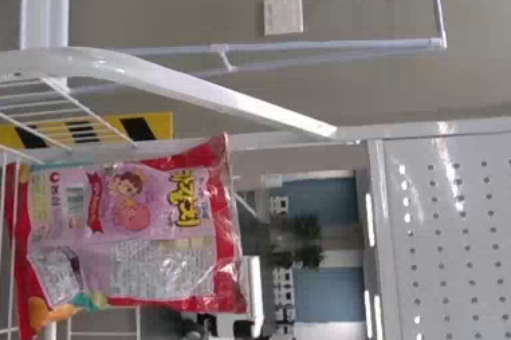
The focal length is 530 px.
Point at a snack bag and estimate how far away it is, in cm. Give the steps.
Pixel: (142, 232)
Edge pixels: (17, 254), (236, 223)
Size in the image = sqrt((236 - 17)^2 + (254 - 223)^2) = 221 px
Real size ≈ 20.9 cm
Depth = focal length * real size / size in the image = 530 * 20.9 / 221 = 50.1 cm
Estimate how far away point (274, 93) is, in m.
1.60
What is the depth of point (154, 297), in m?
0.49
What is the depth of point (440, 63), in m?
1.52
